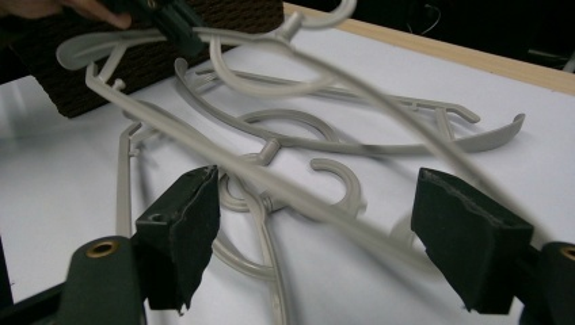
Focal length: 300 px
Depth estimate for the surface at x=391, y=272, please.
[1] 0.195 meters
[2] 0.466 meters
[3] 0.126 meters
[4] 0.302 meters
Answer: 1
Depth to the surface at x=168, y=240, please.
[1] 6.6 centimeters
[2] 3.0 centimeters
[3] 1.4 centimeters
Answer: 1
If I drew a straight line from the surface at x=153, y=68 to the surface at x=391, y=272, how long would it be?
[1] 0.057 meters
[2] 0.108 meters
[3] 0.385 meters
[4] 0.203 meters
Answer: 3
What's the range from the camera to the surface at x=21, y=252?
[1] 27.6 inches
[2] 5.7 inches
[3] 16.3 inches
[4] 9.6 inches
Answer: 4
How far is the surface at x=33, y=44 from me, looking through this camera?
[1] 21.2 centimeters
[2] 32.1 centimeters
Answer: 2
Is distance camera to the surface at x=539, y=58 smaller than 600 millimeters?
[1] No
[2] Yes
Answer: 1
